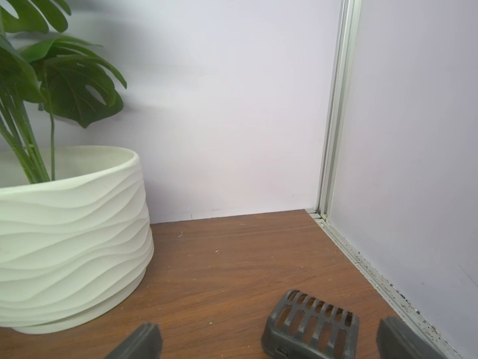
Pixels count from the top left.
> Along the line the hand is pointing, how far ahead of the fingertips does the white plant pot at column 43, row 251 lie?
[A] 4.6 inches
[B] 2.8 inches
A
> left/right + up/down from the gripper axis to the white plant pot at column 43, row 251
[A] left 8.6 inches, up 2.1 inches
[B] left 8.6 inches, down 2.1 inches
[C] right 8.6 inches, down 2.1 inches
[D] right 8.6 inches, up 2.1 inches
B
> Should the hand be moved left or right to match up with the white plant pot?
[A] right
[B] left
B
